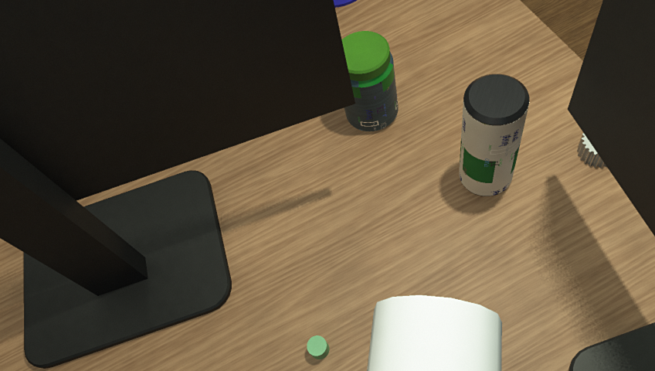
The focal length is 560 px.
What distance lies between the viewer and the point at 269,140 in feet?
2.139

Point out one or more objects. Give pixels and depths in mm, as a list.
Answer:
- monitor [131,122]: 424 mm
- can [491,133]: 470 mm
- jar [371,81]: 557 mm
- cap [317,347]: 512 mm

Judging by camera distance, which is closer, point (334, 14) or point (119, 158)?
point (334, 14)

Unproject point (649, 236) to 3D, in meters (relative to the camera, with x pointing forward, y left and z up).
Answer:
(0.524, -0.300, -0.047)

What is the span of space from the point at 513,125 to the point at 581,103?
0.056m

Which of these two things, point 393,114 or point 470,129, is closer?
point 470,129

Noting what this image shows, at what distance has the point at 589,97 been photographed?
441 millimetres

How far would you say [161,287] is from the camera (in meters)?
0.574

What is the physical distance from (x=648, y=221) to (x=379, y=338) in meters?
0.279

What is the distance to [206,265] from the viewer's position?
577 mm

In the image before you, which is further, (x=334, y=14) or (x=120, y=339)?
(x=120, y=339)

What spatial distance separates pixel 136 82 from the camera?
0.393 m

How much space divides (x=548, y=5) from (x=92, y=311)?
5.184 feet

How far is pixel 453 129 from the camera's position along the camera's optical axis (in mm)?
616

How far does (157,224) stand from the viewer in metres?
0.611

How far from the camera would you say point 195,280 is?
571 millimetres

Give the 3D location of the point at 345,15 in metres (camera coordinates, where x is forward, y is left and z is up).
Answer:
(0.726, -0.023, 0.218)

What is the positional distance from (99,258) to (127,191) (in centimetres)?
14.6
